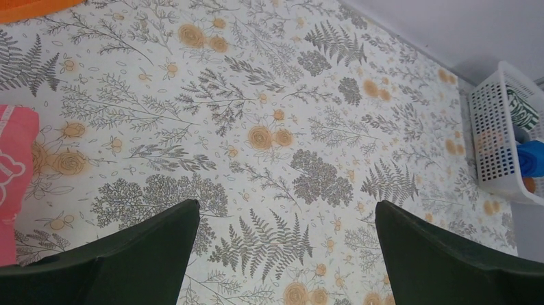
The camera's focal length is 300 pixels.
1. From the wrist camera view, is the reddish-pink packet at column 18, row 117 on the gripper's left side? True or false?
True.
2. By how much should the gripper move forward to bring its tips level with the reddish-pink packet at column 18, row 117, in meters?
About 0.126m.
